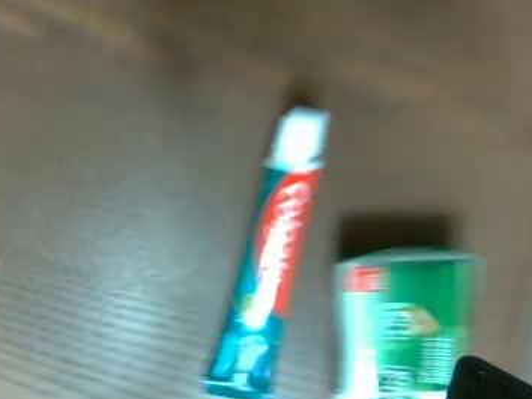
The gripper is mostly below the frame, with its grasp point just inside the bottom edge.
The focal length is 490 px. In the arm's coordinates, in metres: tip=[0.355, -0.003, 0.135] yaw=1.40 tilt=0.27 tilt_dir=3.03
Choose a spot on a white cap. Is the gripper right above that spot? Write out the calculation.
White cap: at (296, 145)
Going straight down, the gripper lands at: (204, 227)
Offset right in the picture ≈ 0.040 m
Offset up in the picture ≈ 0.041 m
Picture right, in the arm's axes = (cos(yaw), sin(yaw)) = (cos(1.40), sin(1.40)) = (0.170, 0.985)
Picture up, in the arm's axes = (-sin(yaw), cos(yaw)) = (-0.985, 0.170)
Move = offset right * picture right + offset up * picture up = 0.040 * (0.170, 0.985) + 0.041 * (-0.985, 0.170) = (-0.034, 0.046) m
New position = tip + move = (0.355, -0.003) + (-0.034, 0.046) = (0.321, 0.043) m
Length of the move = sqrt((-0.034)^2 + 0.046^2) = 0.057 m
Lined up (within 0.02 m)? 0.057 >= 0.02, so no
